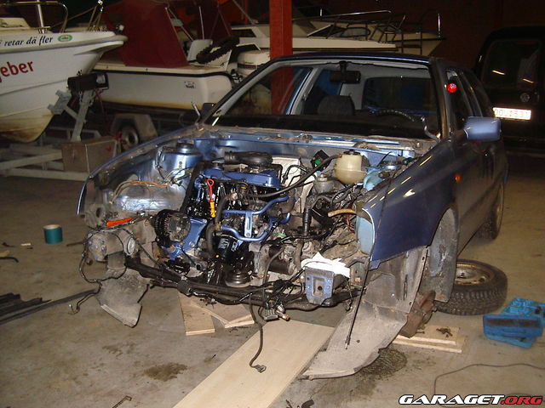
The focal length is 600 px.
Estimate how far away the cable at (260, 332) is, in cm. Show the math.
Opposite edges: (258, 309), (258, 372)
True size ≈ 28.5 cm
Size in pixels = 372 - 309 = 63 px
Distance from the camera = focal length * true size / size in pixels = 600 * 28.5 / 63 = 271.4 cm
